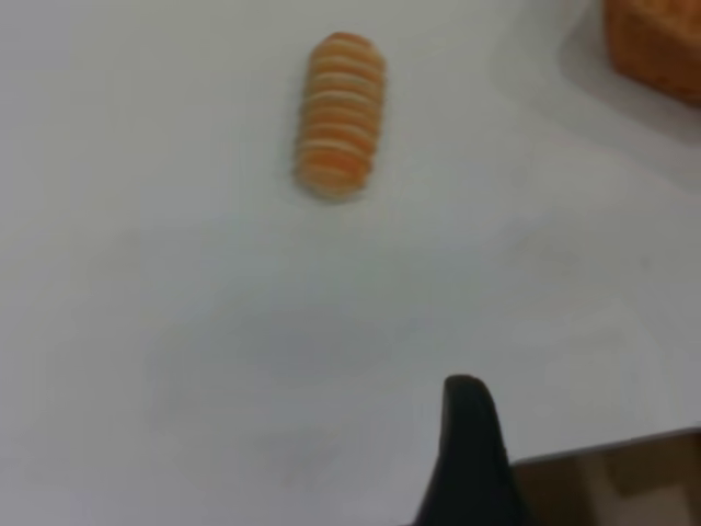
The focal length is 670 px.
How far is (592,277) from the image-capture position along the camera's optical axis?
0.489 metres

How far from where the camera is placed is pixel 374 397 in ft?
1.446

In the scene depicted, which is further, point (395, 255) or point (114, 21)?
point (114, 21)

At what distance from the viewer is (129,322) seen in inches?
18.05

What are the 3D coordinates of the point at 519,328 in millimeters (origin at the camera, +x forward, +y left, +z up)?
(468, -113, -40)

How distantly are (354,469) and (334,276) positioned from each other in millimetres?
135

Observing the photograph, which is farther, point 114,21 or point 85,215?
point 114,21

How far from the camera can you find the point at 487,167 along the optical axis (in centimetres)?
53.0

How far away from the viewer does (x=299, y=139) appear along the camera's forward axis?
0.506 metres

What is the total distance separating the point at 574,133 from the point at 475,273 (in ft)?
0.519

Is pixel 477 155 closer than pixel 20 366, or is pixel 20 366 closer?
pixel 20 366

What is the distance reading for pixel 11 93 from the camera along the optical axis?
545 mm

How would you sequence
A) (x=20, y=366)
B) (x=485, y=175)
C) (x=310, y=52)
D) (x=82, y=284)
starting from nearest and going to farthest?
(x=20, y=366), (x=82, y=284), (x=485, y=175), (x=310, y=52)

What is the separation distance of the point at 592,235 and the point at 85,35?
44.7cm

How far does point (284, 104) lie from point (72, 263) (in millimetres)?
206

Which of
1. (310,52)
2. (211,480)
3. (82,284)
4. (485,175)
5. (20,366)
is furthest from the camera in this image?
(310,52)

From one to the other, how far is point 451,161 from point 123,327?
0.275m

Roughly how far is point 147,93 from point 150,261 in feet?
0.512

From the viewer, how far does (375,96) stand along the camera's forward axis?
52.2cm

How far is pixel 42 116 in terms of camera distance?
0.536 m

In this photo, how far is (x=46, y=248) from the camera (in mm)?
482

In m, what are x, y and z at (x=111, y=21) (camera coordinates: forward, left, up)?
(0.584, 0.213, 0.216)

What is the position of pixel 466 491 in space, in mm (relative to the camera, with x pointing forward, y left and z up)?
(89, -14, -29)
